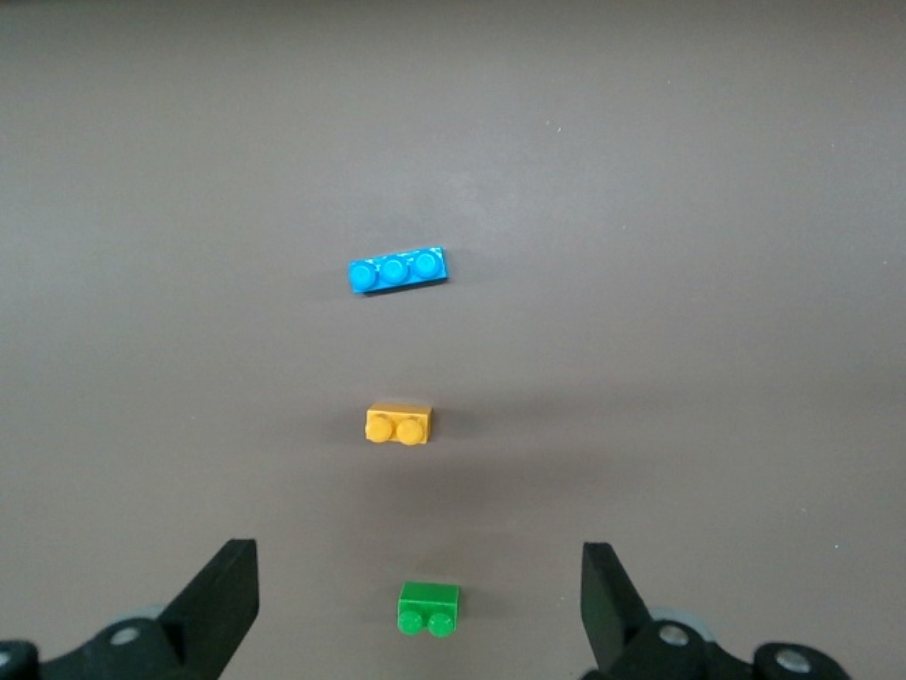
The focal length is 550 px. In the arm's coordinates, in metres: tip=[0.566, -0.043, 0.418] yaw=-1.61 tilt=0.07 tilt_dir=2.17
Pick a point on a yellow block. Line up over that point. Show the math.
Yellow block: pixel (404, 424)
Where the gripper would land: (471, 351)
Error right in the image ≈ -0.067 m
Error up in the image ≈ -0.065 m
Image right, in the arm's axes = (cos(yaw), sin(yaw)) = (cos(-1.61), sin(-1.61)) = (-0.039, -0.999)
Image up, in the arm's axes = (-sin(yaw), cos(yaw)) = (0.999, -0.039)
Move = error right · image right + error up · image up = -0.067 · (-0.039, -0.999) + (-0.065) · (0.999, -0.039) = (-0.062, 0.069) m
New position = tip + move = (0.566, -0.043) + (-0.062, 0.069) = (0.504, 0.026) m
Distance to move = √((-0.062)² + 0.069²) = 0.093 m
Lined up to begin with (within 0.02 m)? 0.093 ≥ 0.02, so no
